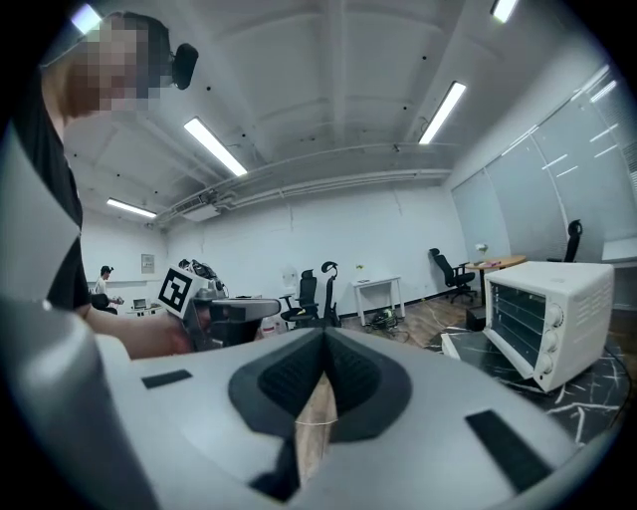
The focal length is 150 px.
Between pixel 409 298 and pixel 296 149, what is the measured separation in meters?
4.081

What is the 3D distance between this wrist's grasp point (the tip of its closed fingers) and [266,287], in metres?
3.420

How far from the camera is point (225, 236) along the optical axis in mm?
3391

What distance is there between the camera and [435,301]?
2.704 meters

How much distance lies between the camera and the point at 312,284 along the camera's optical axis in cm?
261.9

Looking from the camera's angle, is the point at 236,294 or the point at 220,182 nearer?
the point at 220,182

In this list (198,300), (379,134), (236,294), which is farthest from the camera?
(236,294)

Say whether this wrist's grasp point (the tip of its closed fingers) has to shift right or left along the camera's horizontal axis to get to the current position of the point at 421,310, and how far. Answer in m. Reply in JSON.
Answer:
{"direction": "right", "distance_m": 1.872}

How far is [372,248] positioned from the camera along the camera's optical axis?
121.65 inches

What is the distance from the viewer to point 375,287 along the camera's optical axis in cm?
298.5

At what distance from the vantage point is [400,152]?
297.0 cm

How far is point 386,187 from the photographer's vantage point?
317.6cm

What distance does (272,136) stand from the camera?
2.414 m

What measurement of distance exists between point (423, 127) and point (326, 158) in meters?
2.216

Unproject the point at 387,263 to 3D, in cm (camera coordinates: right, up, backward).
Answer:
(135.5, -21.8, -304.3)

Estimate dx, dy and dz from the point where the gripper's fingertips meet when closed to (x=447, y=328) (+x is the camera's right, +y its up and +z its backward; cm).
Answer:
(65.4, -34.1, -49.9)

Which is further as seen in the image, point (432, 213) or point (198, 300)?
point (432, 213)

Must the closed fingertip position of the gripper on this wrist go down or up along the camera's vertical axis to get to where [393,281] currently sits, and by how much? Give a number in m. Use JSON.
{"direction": "down", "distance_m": 0.537}

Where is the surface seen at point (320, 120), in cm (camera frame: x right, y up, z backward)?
(-5.6, 246.5, -223.2)

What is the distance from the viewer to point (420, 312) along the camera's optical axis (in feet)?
7.852

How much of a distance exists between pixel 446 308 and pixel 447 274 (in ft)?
2.502

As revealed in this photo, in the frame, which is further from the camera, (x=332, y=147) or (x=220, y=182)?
(x=332, y=147)

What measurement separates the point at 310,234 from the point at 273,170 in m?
1.726

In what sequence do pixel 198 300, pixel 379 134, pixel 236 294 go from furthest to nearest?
pixel 236 294 → pixel 379 134 → pixel 198 300

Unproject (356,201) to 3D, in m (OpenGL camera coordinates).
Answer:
(0.731, 1.149, -3.199)

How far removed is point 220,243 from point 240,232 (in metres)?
0.662

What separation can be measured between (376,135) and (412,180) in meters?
1.361
